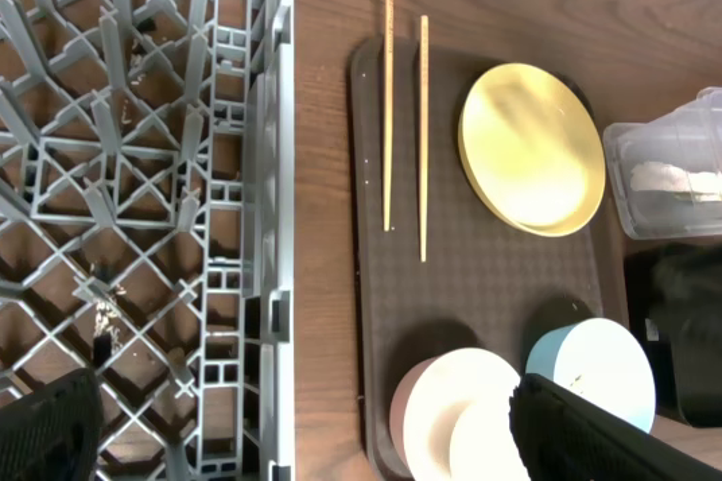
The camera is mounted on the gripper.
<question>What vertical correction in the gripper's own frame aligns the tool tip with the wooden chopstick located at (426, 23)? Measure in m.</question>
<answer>The gripper should go 0.074 m up.</answer>
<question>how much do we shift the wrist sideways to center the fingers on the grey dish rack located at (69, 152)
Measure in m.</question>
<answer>0.171 m to the left or so.</answer>
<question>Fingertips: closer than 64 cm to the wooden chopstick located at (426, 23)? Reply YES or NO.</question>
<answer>YES</answer>
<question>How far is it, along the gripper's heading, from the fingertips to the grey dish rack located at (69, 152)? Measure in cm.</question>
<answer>About 23.6 cm along the axis.</answer>
